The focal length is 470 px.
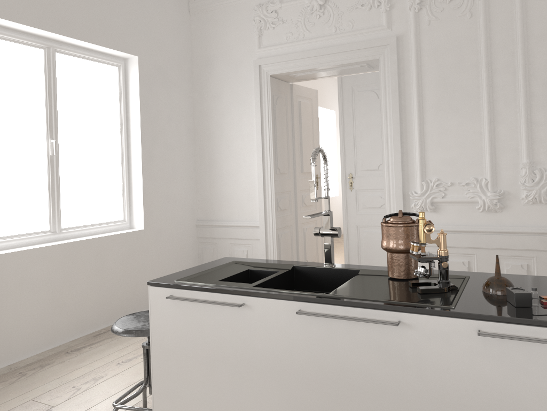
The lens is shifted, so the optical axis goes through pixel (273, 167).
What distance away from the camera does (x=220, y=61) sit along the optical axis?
5.44m

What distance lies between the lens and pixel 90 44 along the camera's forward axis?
4339mm

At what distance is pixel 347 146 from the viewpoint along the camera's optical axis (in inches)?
209

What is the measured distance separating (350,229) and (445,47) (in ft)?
7.12

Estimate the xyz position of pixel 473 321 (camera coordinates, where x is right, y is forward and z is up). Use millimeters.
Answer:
(625, 1475, -481)

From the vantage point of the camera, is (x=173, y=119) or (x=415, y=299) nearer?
(x=415, y=299)

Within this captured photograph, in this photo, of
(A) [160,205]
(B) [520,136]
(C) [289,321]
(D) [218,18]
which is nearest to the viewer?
(C) [289,321]

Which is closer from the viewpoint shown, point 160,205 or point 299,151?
point 160,205

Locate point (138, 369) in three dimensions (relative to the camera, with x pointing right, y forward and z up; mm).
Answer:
(-952, 3332, -1422)

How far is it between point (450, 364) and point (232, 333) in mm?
827

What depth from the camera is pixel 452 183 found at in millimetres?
4263

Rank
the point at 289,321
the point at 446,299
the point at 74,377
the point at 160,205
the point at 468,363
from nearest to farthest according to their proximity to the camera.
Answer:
1. the point at 468,363
2. the point at 446,299
3. the point at 289,321
4. the point at 74,377
5. the point at 160,205

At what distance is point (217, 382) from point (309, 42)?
372 cm

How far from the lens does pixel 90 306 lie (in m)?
4.20

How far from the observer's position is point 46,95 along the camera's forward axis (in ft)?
13.4

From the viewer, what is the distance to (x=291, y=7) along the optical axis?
5.01 metres

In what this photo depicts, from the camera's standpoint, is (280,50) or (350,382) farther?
(280,50)

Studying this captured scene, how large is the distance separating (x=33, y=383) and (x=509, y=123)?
4153mm

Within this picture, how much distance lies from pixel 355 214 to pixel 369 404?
12.2 ft

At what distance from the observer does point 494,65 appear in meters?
4.09

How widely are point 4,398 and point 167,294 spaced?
177cm

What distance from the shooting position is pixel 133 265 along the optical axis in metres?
4.68

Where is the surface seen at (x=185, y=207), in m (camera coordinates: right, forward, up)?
(-1.01, 5.43, -0.46)
